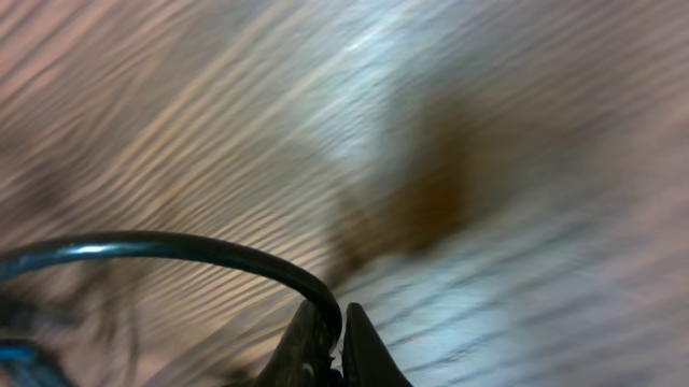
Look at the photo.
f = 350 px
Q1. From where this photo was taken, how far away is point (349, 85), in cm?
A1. 10.2

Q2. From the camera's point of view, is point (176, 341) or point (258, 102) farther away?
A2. point (176, 341)

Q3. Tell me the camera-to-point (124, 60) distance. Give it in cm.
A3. 11.7

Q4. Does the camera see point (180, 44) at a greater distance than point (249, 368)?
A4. No

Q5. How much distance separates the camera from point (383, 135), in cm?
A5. 10.3

